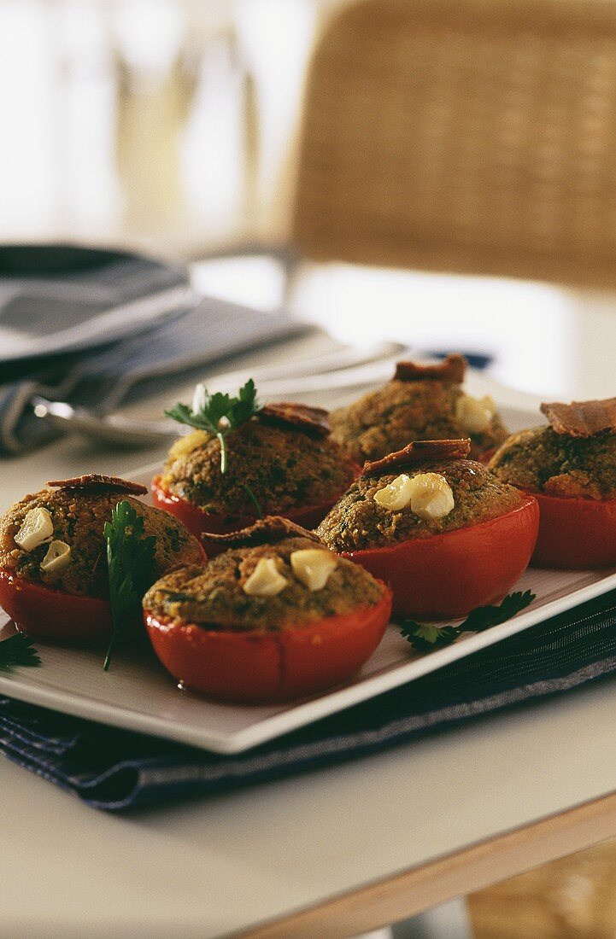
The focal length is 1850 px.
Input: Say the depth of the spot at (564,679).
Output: Approximately 0.583 meters
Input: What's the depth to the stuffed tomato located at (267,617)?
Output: Approximately 0.546 meters
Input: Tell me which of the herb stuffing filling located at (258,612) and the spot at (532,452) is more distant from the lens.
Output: The spot at (532,452)
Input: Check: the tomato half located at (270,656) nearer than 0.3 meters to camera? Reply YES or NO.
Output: NO
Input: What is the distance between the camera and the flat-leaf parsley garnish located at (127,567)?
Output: Approximately 0.594 meters
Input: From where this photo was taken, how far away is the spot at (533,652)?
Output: Approximately 0.601 meters
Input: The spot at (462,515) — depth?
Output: Approximately 0.620 meters
